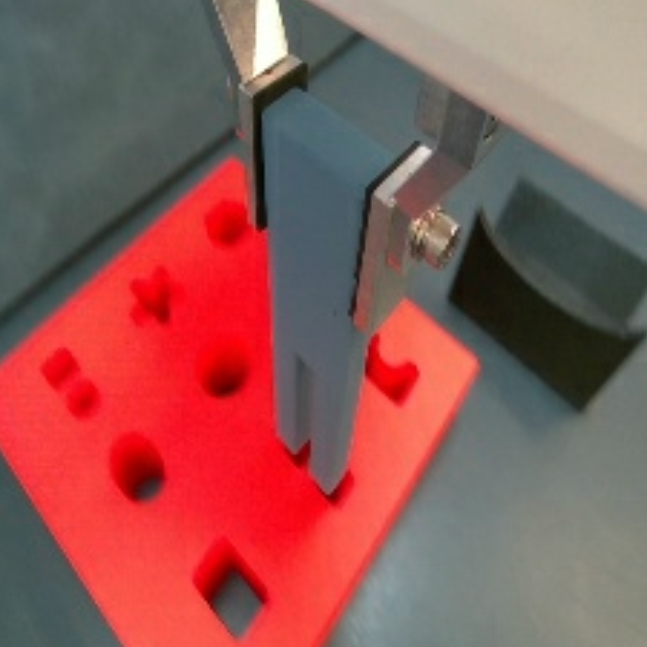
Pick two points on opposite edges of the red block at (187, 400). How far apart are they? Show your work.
Actual span ≈ 22.4 cm
Opposite edges: (82, 295), (360, 573)
Span in the image = sqrt((360 - 82)^2 + (573 - 295)^2) = 393 px
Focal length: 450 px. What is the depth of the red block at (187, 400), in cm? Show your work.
Depth = focal length * actual span / span in the image = 450 * 22.4 / 393 = 25.6 cm
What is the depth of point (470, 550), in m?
0.285
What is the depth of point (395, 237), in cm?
11.0
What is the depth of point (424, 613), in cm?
26.9
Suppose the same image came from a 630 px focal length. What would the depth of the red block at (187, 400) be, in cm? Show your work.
Depth = focal length * actual span / span in the image = 630 * 22.4 / 393 = 35.9 cm
